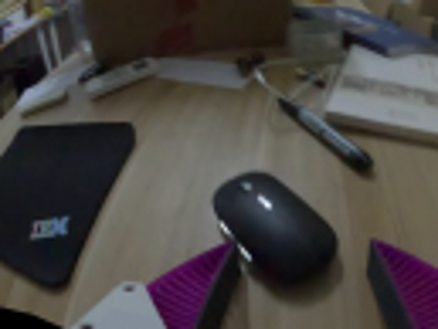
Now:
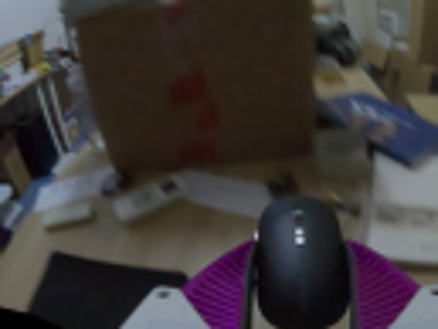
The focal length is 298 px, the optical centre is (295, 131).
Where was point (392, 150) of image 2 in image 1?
[369, 41]
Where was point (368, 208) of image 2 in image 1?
[334, 79]
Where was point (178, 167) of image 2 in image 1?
[154, 56]
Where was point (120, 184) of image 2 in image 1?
[97, 71]
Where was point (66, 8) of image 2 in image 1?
out of view
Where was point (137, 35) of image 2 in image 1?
out of view
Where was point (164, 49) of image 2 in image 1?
out of view
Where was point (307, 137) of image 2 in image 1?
[283, 26]
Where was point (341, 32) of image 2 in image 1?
out of view
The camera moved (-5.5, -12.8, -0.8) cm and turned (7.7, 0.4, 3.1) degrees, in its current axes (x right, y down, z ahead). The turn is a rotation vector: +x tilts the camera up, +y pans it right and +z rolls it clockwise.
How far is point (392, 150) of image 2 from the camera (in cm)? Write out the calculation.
Match in image 1: (369, 41)
Lens distortion: too large to triangulate
Depth by eye ≈ 49.9 cm
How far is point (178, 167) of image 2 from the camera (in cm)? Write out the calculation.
Match in image 1: (154, 56)
Lens distortion: too large to triangulate
Depth by eye ≈ 52.6 cm
